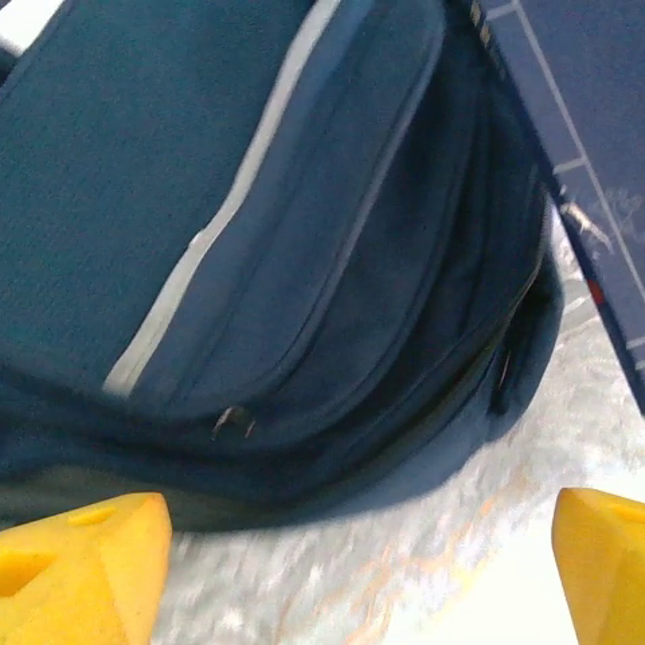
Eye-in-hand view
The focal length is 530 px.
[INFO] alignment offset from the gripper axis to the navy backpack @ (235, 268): 42 mm to the left, then 6 mm up
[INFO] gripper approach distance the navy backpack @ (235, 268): 108 mm
